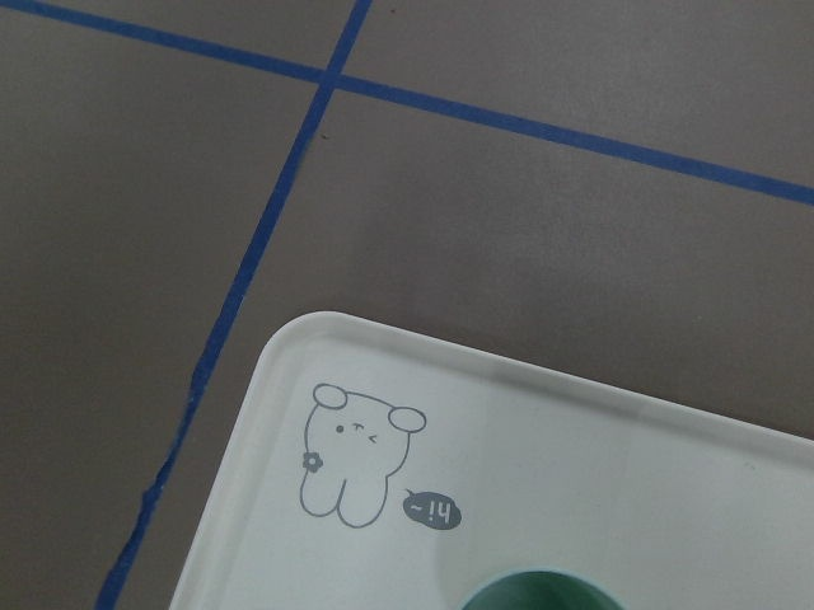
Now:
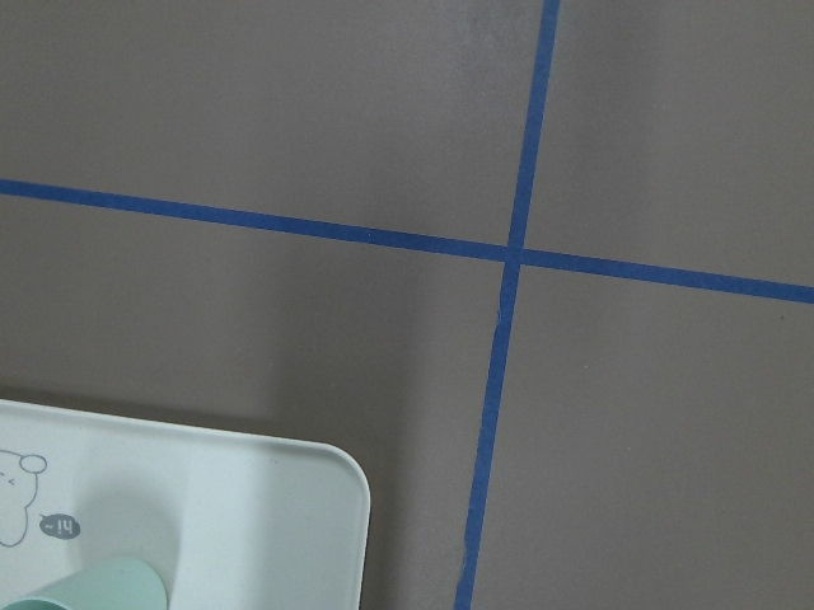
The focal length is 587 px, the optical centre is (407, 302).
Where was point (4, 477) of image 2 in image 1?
[363, 430]
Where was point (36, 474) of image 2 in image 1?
[409, 434]
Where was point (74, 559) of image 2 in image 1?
[449, 561]
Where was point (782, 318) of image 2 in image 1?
out of view
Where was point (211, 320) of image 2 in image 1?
[664, 274]
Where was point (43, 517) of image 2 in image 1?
[410, 494]
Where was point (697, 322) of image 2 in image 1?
out of view
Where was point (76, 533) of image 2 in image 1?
[455, 522]
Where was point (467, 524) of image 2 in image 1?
out of view
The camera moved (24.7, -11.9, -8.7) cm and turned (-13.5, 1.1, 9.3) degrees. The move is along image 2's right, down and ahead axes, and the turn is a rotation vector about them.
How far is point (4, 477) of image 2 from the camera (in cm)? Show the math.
Match in image 1: (363, 430)
Lens distortion: small
Corrected for the turn = (363, 430) rotated by (13.5, -1.1, -9.3) degrees = (363, 297)
Shift in x = 363 - 4 = 359 px
Pixels from centre = 363 - 407 = -44 px
Depth = (focal length * move right - pixels from centre * move ahead) / shift = (587 * 24.7 - (-44) * (-8.7)) / 359 = (14498.9 - 382.8) / 359 = 14116.1 / 359 = 39.3 cm
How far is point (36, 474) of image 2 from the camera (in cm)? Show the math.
Match in image 1: (409, 434)
Lens distortion: small
Corrected for the turn = (409, 434) rotated by (13.5, -1.1, -9.3) degrees = (408, 293)
Shift in x = 408 - 36 = 372 px
Pixels from centre = 408 - 407 = 1 px
Depth = (focal length * move right - pixels from centre * move ahead) / shift = (587 * 24.7 - 1 * (-8.7)) / 372 = (14498.9 - (-8.7)) / 372 = 14507.6 / 372 = 39.0 cm
